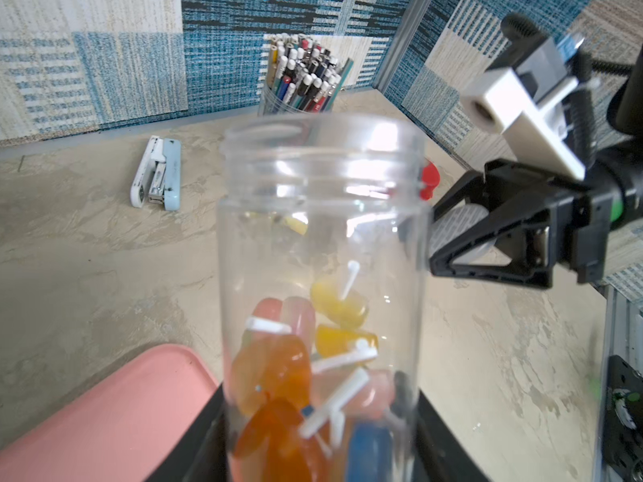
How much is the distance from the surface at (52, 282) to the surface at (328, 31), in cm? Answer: 58.8 centimeters
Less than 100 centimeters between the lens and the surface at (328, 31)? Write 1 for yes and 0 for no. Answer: 1
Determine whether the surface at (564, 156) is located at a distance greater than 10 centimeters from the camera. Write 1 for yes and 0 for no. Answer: 1
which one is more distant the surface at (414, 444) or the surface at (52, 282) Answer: The surface at (52, 282)
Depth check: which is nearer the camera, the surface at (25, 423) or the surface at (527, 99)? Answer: The surface at (527, 99)
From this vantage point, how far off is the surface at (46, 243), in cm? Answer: 26.7 centimeters
